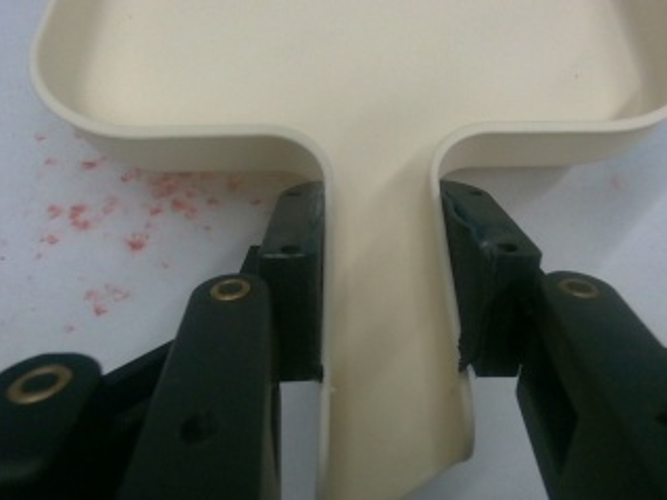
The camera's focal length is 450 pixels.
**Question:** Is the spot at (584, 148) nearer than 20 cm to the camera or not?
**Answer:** yep

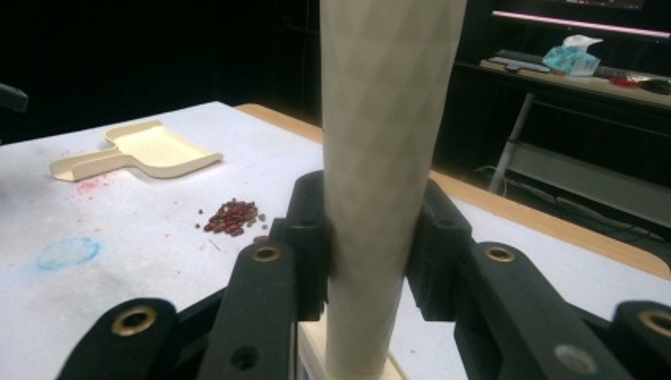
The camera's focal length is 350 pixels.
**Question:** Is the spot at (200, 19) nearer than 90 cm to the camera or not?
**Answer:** nope

